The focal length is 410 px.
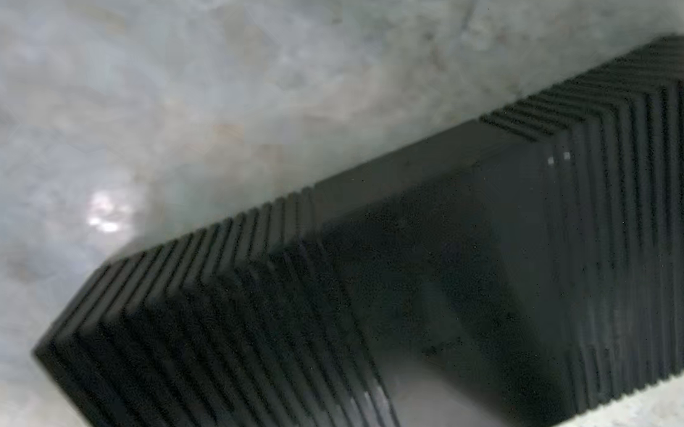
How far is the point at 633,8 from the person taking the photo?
0.297 feet

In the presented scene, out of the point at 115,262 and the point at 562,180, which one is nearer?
the point at 562,180

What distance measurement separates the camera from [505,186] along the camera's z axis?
0.073 metres

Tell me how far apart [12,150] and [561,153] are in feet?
0.344

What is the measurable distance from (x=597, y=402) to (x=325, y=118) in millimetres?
86

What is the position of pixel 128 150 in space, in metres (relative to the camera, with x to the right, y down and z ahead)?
(-0.043, -0.012, 0.089)

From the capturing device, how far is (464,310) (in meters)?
0.079

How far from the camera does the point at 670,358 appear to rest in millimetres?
88

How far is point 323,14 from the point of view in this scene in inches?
3.35

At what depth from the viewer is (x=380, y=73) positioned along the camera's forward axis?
0.294ft

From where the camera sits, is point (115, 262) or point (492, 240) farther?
point (115, 262)

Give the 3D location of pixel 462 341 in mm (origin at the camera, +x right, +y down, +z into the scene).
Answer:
(24, 24, 81)

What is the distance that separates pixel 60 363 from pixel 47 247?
0.030m

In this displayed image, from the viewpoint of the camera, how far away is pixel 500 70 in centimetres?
9.2

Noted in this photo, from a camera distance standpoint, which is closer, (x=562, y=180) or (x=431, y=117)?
(x=562, y=180)

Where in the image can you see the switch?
(430, 265)

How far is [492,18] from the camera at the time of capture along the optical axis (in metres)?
0.088

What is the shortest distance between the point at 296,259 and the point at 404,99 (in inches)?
1.65
